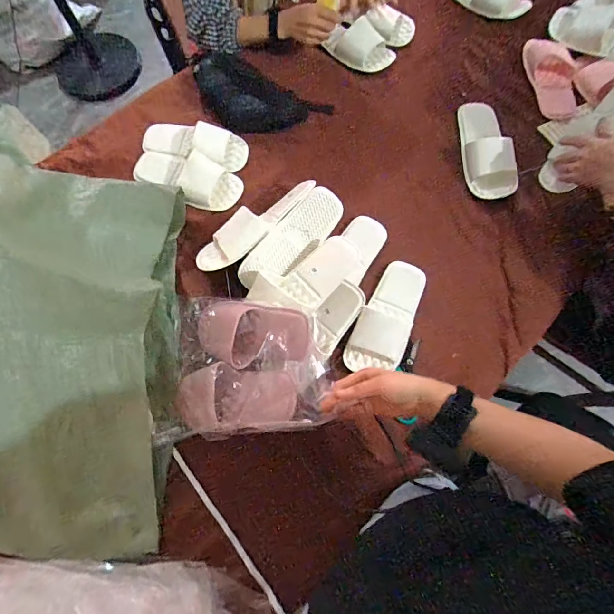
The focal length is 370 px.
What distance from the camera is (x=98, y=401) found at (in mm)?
575

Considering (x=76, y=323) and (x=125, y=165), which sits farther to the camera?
(x=125, y=165)

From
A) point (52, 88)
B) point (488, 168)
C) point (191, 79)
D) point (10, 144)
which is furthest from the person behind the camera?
point (52, 88)

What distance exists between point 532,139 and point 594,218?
270mm

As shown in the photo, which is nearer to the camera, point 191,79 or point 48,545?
point 48,545

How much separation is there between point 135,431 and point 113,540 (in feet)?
0.51

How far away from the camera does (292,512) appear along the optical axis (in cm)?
59.1

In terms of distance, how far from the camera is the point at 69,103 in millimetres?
1877

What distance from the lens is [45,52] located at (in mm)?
1766

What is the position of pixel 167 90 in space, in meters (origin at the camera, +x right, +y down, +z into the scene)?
(-0.321, -0.499, 0.860)

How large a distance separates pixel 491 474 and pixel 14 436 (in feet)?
2.05

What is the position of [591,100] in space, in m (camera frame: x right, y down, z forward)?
(0.616, -0.448, 0.808)

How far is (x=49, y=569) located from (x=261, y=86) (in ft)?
3.17

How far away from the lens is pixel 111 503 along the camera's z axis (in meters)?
0.56

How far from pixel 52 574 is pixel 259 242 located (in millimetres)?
585

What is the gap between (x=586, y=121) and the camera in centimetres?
69.5

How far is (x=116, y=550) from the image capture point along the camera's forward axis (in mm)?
548

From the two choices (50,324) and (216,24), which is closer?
(50,324)

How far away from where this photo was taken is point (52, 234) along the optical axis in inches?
22.53

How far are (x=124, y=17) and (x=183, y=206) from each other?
202.8 cm

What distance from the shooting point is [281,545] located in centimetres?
58.1

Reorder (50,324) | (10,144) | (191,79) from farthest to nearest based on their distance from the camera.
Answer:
(10,144) > (191,79) > (50,324)

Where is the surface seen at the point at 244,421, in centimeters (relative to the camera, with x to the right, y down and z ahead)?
(-9.4, 17.4, 56.5)
